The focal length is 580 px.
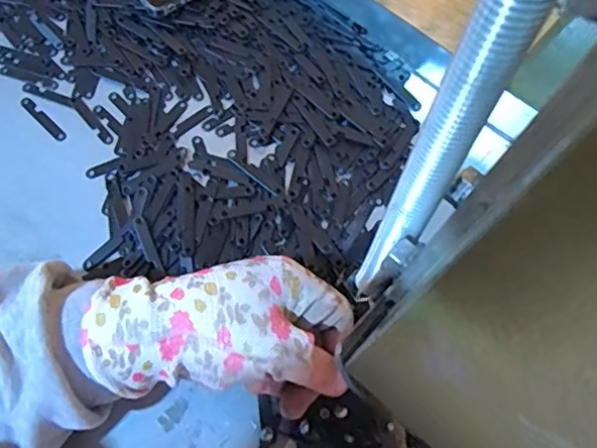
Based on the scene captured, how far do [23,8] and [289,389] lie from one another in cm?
38.8

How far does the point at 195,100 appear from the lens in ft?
1.472

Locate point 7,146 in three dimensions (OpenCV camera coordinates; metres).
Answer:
(-0.219, -0.058, 0.415)

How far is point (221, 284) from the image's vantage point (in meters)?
0.297

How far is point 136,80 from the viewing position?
447mm

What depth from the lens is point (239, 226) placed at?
1.329 ft

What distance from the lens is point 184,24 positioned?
0.468 m

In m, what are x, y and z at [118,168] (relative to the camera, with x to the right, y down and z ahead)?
(-0.132, -0.041, 0.414)

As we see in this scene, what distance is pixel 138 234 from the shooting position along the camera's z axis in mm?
391

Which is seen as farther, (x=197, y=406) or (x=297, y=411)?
(x=197, y=406)

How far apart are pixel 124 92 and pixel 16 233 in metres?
0.138

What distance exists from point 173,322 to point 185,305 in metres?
0.010

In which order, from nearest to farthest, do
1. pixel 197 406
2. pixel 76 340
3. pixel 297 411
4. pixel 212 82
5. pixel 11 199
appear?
pixel 76 340, pixel 297 411, pixel 197 406, pixel 11 199, pixel 212 82

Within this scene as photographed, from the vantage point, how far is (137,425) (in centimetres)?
35.2

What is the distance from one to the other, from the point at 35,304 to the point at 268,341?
0.381ft

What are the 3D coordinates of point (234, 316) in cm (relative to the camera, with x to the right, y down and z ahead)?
(-3.2, 4.5, 28.7)

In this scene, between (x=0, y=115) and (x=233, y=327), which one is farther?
(x=0, y=115)

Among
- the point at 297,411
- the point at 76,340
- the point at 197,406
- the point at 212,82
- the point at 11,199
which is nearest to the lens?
the point at 76,340

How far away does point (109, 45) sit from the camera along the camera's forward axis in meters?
0.456

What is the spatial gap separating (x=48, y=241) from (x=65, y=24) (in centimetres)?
19.8

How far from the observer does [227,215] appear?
0.406 meters

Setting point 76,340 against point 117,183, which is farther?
point 117,183

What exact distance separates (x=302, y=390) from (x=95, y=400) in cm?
11.3
